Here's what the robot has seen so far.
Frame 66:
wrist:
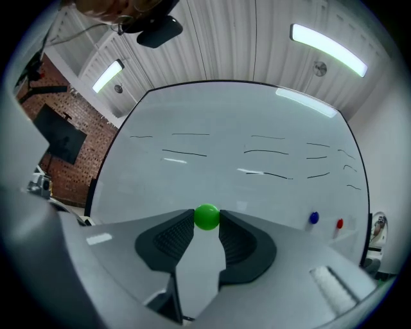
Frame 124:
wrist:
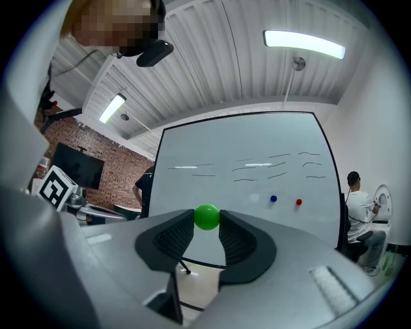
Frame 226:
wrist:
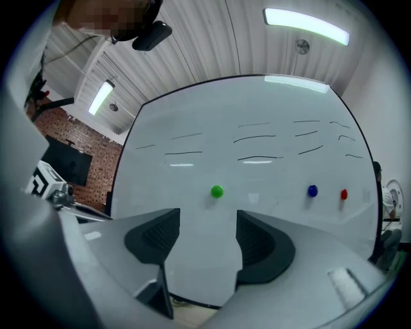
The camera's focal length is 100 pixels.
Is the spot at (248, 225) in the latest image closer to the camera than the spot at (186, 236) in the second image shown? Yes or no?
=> Yes
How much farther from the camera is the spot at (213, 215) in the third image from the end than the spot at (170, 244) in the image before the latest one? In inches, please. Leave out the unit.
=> 1.4
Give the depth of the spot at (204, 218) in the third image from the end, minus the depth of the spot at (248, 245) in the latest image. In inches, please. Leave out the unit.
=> 1.3
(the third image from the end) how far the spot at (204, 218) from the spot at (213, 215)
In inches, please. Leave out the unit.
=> 0.4
